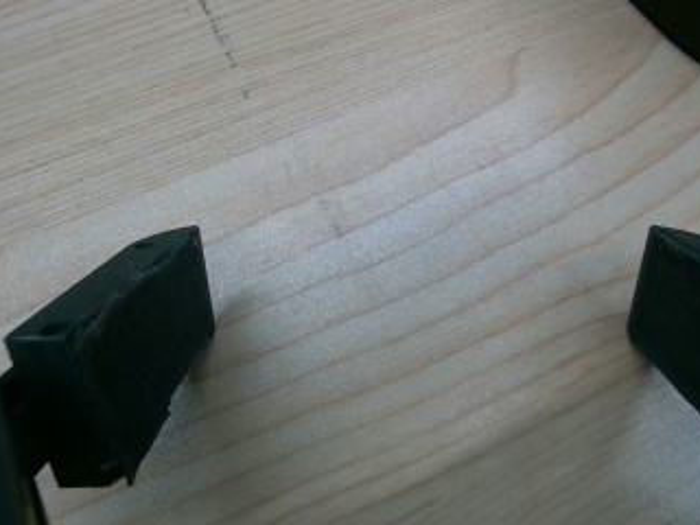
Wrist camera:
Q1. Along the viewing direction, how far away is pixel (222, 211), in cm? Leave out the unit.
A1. 11.4

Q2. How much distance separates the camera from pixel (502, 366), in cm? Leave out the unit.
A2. 9.6

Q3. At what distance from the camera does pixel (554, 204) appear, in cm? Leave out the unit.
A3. 10.9

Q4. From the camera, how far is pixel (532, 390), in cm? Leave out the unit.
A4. 9.4

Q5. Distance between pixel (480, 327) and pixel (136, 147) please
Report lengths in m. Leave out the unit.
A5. 0.094

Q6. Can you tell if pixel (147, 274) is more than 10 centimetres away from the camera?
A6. No.

